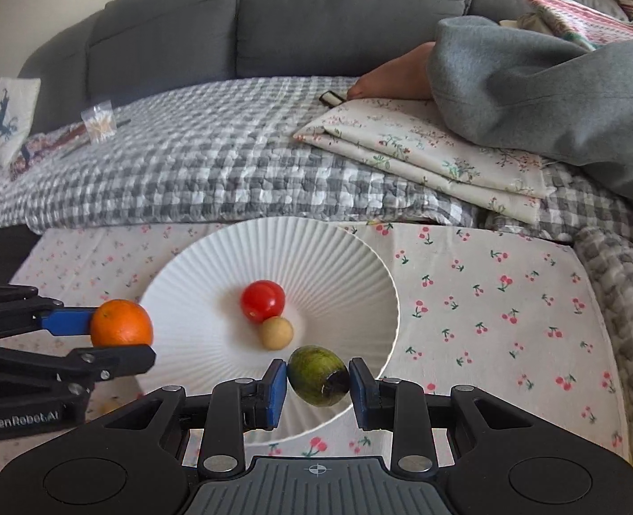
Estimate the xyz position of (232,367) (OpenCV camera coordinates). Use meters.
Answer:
(-0.067, 0.087, 0.250)

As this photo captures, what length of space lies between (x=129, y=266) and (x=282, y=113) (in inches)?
13.29

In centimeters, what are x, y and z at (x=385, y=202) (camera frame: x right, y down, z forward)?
(7.4, -6.0, 35.0)

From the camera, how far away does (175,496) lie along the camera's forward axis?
4.2 cm

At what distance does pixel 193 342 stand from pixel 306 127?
28.6 centimetres

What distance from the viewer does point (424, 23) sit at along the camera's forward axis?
0.589 meters

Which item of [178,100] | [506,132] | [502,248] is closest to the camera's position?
[502,248]

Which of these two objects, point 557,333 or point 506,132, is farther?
point 506,132

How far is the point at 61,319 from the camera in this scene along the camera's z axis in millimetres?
160

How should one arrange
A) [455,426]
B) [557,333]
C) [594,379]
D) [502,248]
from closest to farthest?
[455,426]
[594,379]
[557,333]
[502,248]

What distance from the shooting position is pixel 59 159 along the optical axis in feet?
1.892

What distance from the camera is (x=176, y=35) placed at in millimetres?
740

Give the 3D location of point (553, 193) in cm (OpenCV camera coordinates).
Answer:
(28.2, -8.4, 32.0)

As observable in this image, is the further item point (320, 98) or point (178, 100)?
point (178, 100)

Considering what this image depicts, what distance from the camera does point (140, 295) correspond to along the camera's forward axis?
0.326m

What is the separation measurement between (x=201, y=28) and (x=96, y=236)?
0.678m

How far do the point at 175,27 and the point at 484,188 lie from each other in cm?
93.1

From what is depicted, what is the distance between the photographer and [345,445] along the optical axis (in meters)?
0.203

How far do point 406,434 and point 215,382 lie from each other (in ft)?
0.659

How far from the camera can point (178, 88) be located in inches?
31.70

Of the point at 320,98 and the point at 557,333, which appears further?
the point at 320,98

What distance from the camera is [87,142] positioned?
0.617 metres

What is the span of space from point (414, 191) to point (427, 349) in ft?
0.583
